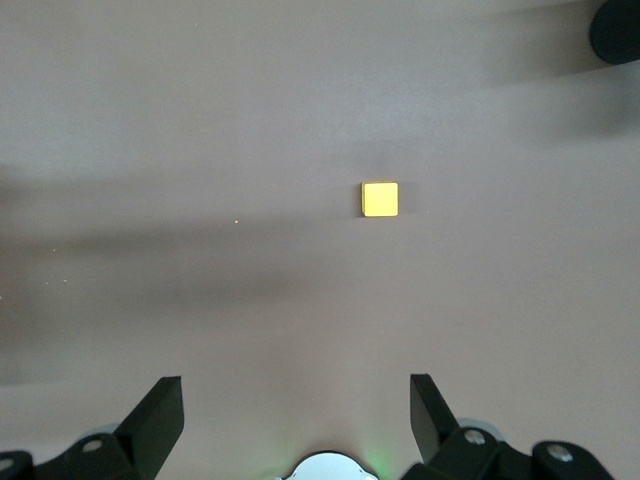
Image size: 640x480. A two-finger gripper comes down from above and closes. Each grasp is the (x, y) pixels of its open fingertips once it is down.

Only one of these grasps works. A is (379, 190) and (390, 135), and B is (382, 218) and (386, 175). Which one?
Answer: B

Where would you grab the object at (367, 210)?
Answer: [[354, 197], [400, 196]]

